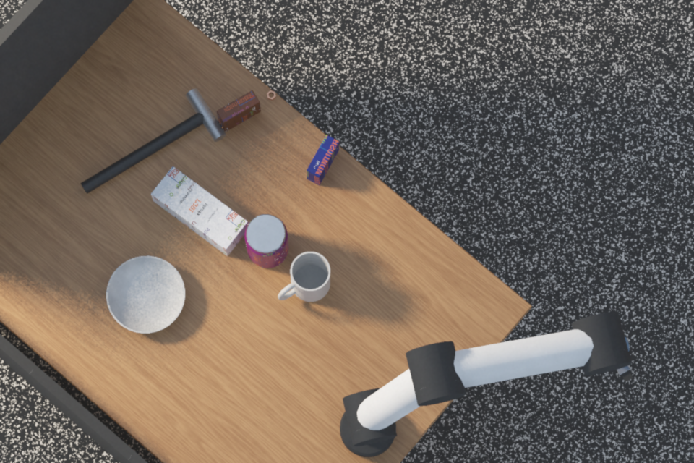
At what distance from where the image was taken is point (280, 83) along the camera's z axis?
496.0 cm

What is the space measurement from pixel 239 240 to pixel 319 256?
195mm

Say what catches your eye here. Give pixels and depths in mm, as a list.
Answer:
- hammer (161, 141): 4042 mm
- box (238, 111): 4009 mm

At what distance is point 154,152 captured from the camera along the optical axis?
404.6 centimetres

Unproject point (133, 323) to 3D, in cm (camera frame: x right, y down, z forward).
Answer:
(-41.0, 17.7, 397.4)

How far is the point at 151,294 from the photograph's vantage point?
4.00 m

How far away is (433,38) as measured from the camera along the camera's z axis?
196.38 inches

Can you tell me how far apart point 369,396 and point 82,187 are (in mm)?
745

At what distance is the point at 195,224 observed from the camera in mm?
3969

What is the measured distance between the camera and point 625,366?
11.408 ft

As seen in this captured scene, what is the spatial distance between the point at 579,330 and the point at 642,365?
4.643ft

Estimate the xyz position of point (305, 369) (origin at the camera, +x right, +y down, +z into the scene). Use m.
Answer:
(-0.080, 0.265, 3.974)

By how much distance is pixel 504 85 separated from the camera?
4.96 meters

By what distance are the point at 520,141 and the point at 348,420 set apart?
4.485 ft

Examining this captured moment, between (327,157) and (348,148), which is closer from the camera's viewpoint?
(327,157)

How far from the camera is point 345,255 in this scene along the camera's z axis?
402.3 cm

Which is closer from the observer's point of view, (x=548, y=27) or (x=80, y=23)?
(x=80, y=23)

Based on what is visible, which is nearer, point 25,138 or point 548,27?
point 25,138
